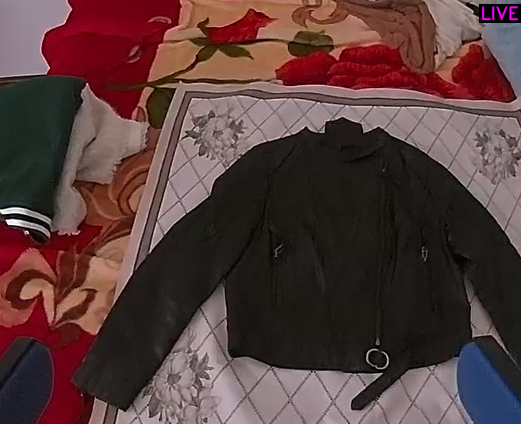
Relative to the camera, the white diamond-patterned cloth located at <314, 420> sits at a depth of 683 millimetres.
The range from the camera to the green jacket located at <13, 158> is 815 millimetres.
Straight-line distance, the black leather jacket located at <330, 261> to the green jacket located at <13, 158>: 606 millimetres.
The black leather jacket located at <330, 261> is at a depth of 835 millimetres.
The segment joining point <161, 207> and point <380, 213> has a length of 405 millimetres.
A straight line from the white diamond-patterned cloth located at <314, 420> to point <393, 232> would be 368 millimetres long.
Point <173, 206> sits 885 millimetres from the camera.
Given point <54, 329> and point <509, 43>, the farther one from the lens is point <509, 43>.
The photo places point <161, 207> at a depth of 885 millimetres.
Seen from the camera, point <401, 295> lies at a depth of 800 millimetres.
